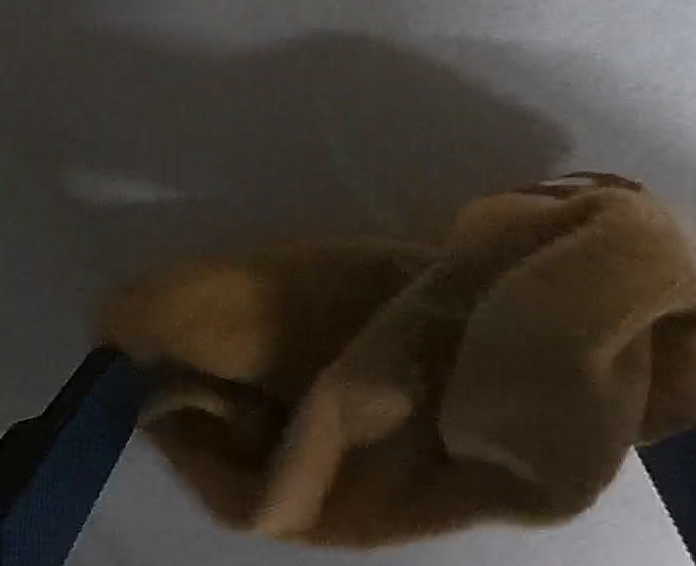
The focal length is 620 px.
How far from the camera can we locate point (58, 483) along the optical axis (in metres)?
0.08

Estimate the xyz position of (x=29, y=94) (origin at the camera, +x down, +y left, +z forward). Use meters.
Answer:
(-0.046, 0.084, 0.143)

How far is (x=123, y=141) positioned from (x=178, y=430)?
0.225 feet

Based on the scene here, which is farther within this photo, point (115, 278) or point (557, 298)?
point (115, 278)

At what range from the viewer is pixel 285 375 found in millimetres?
112

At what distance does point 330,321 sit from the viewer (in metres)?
0.11

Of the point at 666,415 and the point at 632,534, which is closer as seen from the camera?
the point at 666,415

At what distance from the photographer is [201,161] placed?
0.441ft

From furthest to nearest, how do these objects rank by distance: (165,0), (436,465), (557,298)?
(165,0)
(436,465)
(557,298)

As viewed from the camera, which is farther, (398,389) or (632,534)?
(632,534)

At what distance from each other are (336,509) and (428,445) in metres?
0.02

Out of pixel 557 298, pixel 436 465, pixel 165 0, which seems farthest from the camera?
pixel 165 0

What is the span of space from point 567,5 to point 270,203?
0.243 feet

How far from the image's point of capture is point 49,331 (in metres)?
0.16

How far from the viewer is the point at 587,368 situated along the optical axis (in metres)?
0.08

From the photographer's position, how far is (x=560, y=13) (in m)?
0.11

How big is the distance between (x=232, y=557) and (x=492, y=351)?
11.3 cm

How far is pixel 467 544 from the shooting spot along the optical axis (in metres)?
0.14

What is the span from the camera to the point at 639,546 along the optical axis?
13.2cm

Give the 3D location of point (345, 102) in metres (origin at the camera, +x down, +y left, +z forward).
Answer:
(-0.036, 0.001, 0.123)

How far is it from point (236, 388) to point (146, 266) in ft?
0.15

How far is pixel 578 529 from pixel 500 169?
0.287 ft

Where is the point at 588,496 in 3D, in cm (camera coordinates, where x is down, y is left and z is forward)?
(3.5, -3.7, 9.1)
